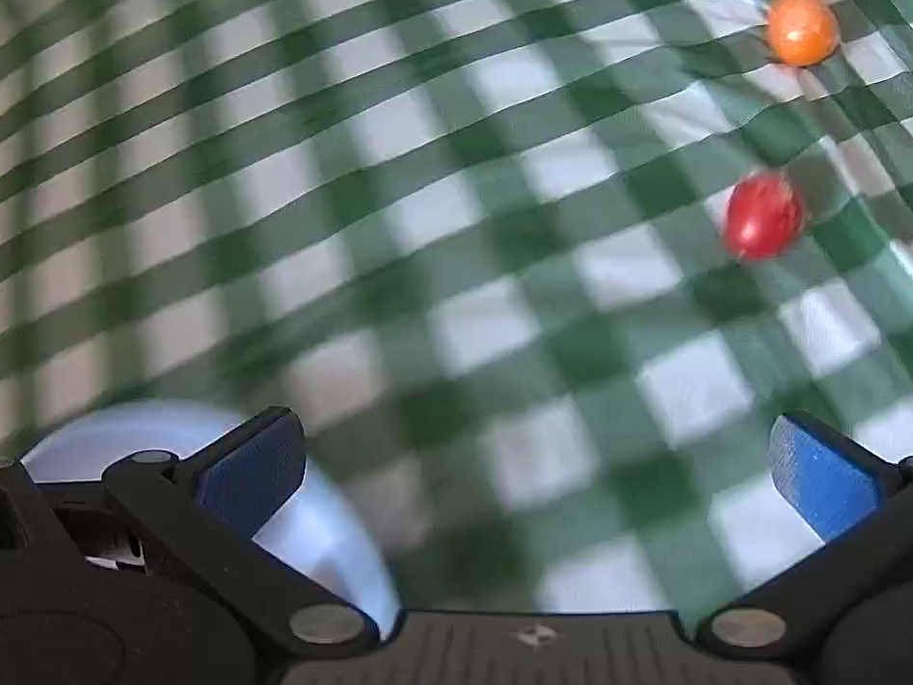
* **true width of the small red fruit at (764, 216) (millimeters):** 35
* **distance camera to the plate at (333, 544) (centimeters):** 20.5
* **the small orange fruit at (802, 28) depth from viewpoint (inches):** 12.6
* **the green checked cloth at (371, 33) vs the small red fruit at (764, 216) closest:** small red fruit
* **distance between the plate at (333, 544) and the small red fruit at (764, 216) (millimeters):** 194
